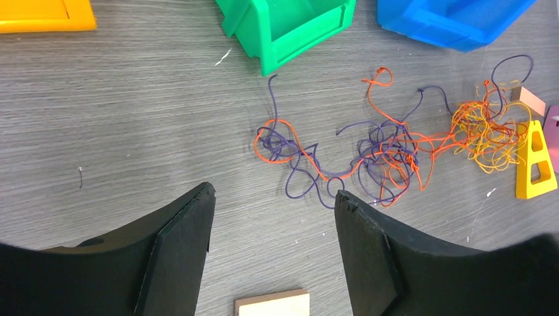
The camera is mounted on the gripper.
**whats the distance to the blue bin @ (459, 24) from the gripper fingers
Give it in centimetres. Round it. Reply in plain English.**
It measures 34 centimetres.

**Tell me the gap between the fingertips and the green bin @ (278, 27). Give it in centimetres. Round it. Reply in plain English.**
The green bin @ (278, 27) is 22 centimetres away.

